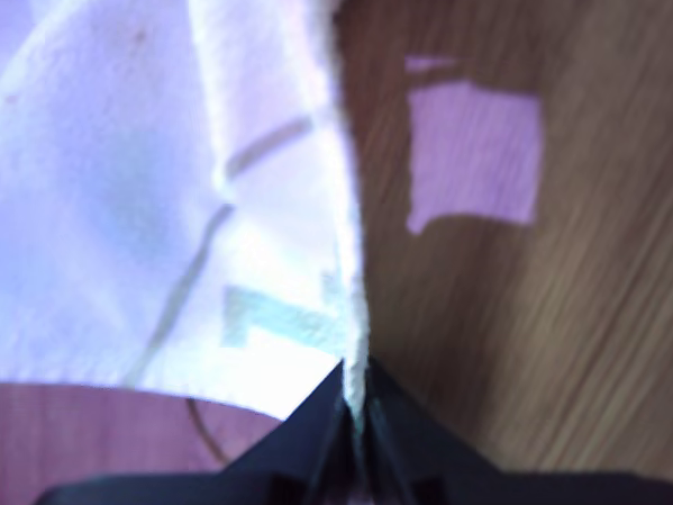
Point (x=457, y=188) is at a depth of 113 mm.
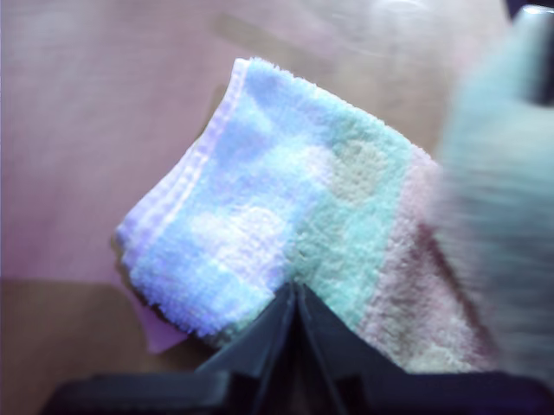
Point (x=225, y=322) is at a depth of 115 mm.
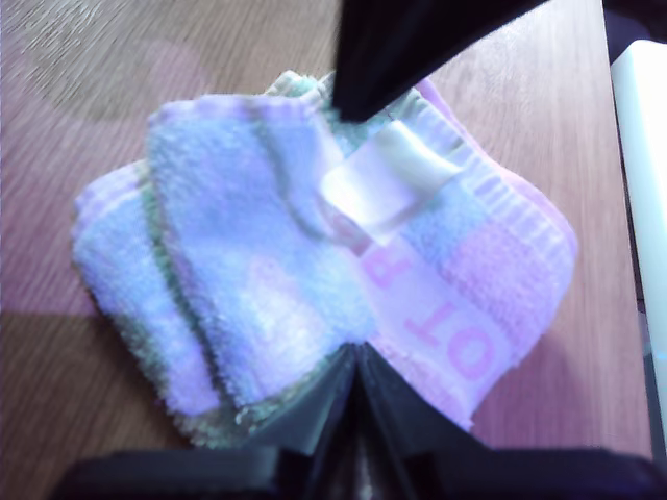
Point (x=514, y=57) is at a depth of 249 mm.
